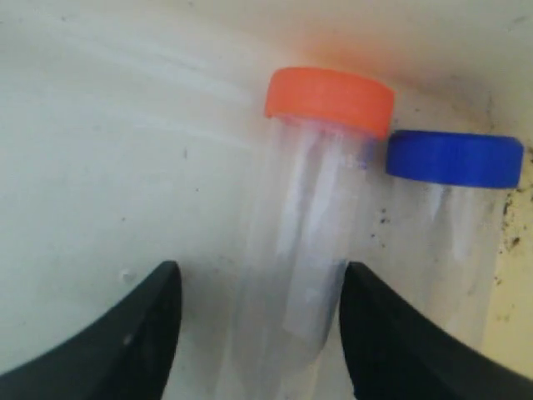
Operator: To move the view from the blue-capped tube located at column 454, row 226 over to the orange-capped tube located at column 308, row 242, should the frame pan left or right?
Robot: left
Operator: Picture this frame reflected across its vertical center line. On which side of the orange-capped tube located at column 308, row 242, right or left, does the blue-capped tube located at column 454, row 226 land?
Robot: left
